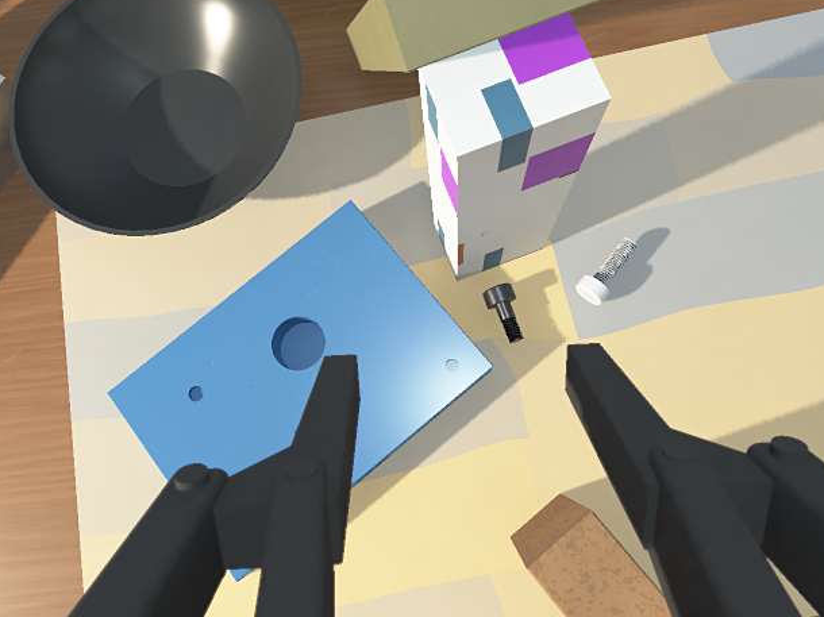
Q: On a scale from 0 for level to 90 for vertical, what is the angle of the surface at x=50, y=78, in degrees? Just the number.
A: 50
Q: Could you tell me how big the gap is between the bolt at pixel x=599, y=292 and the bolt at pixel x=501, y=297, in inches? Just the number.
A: 1
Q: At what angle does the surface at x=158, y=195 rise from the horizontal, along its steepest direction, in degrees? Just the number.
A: 36
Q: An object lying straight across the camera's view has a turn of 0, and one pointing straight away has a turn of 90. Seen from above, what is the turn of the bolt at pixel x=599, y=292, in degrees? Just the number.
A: 50
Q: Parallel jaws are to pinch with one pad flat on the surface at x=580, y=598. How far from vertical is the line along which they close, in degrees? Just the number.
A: 0
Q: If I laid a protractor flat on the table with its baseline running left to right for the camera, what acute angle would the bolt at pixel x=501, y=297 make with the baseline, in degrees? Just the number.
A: 71
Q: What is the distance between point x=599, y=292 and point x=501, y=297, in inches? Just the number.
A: 2
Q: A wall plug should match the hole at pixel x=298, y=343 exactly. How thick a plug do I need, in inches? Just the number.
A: 1
